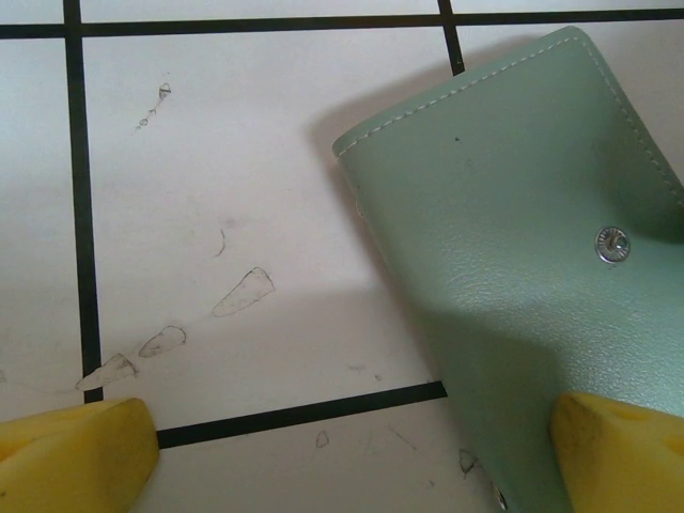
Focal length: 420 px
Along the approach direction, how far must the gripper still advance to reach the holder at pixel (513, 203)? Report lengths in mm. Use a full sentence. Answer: The gripper's remaining advance to be level with the holder at pixel (513, 203) is 25 millimeters.
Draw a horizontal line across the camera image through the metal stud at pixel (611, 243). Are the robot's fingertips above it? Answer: No.
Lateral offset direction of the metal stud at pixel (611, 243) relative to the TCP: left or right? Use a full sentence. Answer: Measured against the claw, the metal stud at pixel (611, 243) lies right.
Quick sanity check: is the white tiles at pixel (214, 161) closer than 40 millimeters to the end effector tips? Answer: no
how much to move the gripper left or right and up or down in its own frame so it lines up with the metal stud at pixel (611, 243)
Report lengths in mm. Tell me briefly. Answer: You'd move 62 millimeters to the right and 32 millimeters up.
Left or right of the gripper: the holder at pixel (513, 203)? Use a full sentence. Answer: To line up with the holder at pixel (513, 203), the gripper must shift right.
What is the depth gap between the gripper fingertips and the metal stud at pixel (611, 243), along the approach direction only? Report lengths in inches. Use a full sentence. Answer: To be level with the metal stud at pixel (611, 243), the gripper must still advance 0.8 inches.
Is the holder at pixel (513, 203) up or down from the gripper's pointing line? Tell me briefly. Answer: It's up in the gripper's frame.
